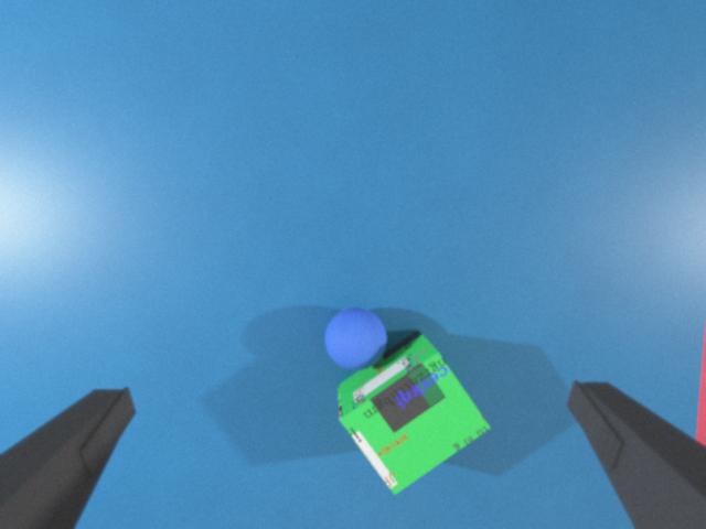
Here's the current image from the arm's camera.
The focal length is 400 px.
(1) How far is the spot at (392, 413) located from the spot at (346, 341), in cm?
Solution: 5.3
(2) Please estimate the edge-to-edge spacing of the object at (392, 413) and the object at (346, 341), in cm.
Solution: 0.6
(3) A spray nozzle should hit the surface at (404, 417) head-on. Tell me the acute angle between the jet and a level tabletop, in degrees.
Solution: 90
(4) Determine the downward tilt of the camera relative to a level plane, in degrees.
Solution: 84
